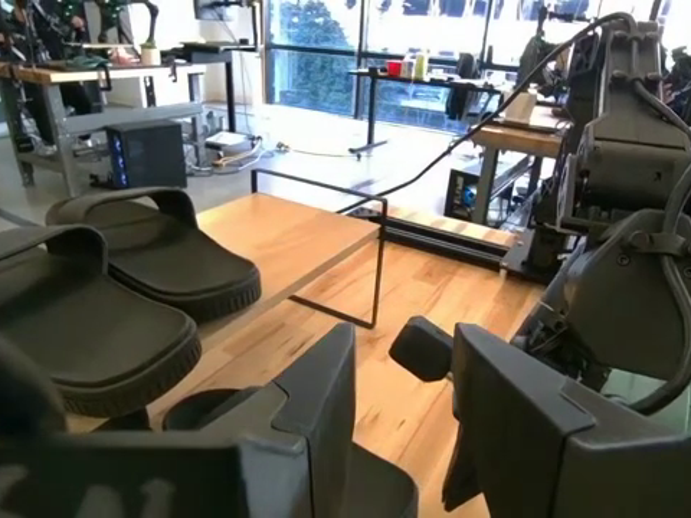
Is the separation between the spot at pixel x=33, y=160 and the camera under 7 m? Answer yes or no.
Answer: Yes.
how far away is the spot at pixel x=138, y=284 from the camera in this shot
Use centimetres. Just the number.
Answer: 35
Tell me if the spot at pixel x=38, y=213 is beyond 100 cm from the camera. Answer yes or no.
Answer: Yes.
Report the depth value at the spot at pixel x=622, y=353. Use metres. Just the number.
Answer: 0.21
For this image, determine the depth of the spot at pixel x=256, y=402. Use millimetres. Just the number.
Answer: 68
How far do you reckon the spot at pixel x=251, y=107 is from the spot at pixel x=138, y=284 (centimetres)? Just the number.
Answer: 524
